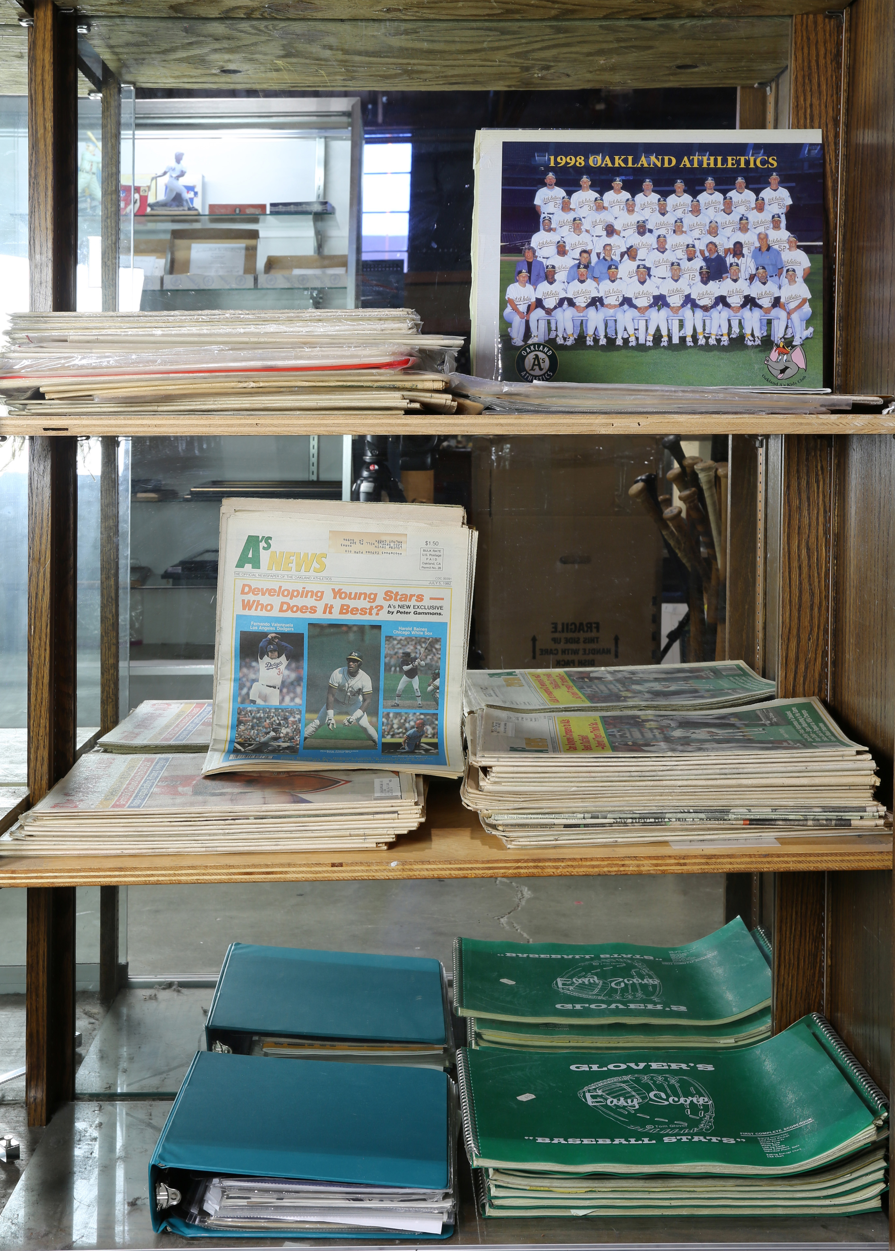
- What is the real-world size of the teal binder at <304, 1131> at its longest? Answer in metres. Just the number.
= 0.27
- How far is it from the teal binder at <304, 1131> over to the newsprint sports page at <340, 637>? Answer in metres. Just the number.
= 0.47
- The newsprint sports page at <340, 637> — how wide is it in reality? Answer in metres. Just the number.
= 0.25
